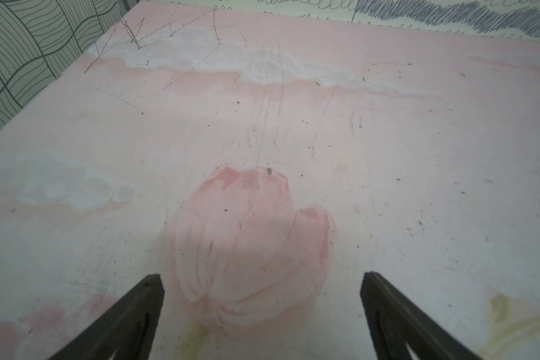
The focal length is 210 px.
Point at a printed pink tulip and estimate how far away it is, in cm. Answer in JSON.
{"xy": [244, 237], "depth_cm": 15.0}
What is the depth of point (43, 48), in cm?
26.8
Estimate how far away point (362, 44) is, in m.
0.296
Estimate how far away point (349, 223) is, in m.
0.157
